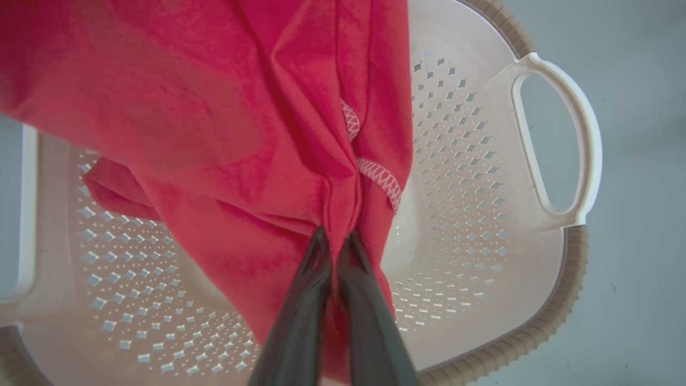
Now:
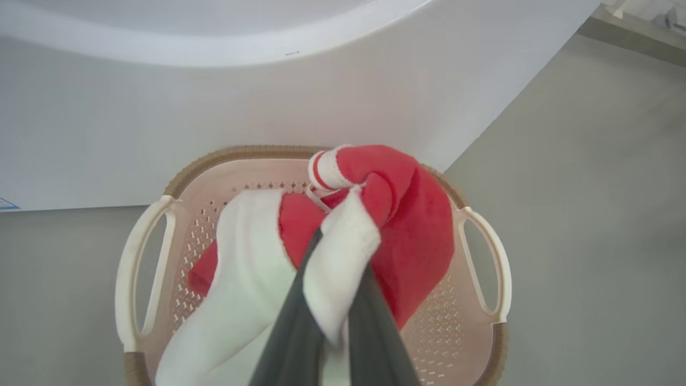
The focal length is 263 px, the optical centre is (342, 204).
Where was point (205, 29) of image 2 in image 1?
out of view
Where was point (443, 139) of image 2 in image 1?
out of view
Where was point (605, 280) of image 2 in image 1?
[638, 170]
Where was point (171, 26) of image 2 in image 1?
out of view
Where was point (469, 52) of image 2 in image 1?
out of view
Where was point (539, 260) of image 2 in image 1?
[573, 148]
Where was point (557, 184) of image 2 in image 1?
[599, 54]
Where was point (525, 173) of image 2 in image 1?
[564, 39]
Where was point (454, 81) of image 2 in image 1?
out of view
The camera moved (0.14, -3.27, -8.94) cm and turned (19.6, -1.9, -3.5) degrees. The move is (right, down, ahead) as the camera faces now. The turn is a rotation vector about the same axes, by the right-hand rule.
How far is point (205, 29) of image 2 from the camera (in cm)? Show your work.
In image 1: out of view, so can't triangulate
Depth ~ 16.0 cm
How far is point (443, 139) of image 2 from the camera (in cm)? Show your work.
In image 1: out of view, so can't triangulate
Depth ~ 28.9 cm
